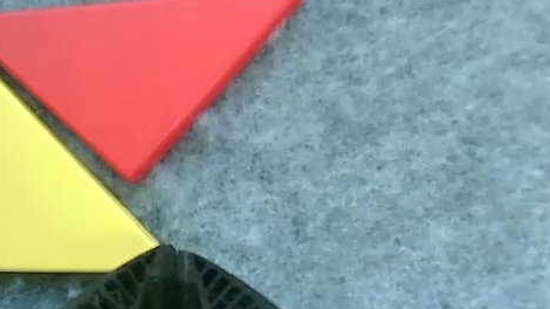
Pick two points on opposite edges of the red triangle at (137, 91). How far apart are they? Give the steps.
Actual size ≈ 4.7 cm
Endpoints: (129, 1), (145, 173)
Size in the image = √((145 − 129)² + (173 − 1)²) = 173 px
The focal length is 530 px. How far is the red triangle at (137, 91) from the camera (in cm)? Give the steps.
Depth = focal length × actual size / size in the image = 530 × 4.7 / 173 = 14.4 cm
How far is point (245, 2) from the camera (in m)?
0.138
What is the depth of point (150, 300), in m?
0.109
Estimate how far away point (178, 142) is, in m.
0.141
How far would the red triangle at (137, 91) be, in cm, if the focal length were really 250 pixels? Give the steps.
Depth = focal length × actual size / size in the image = 250 × 4.7 / 173 = 6.8 cm
